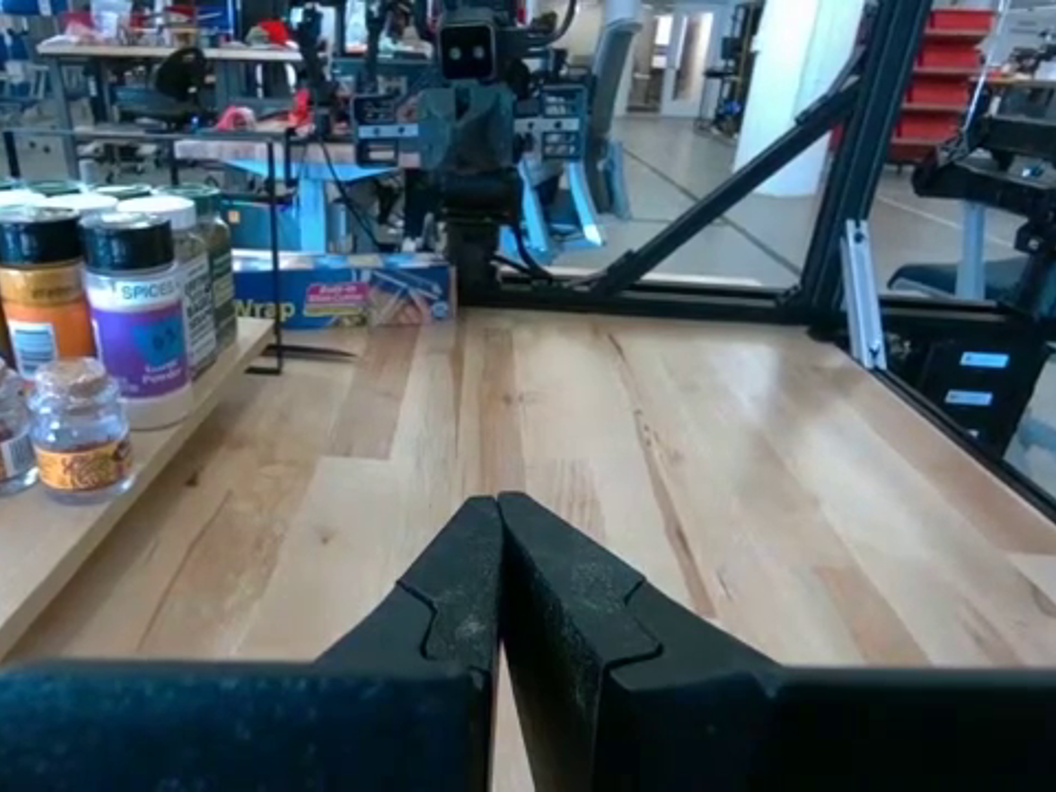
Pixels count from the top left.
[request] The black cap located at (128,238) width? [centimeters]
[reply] 4.0cm
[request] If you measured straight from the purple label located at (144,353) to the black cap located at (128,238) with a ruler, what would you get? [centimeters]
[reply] 6.0cm
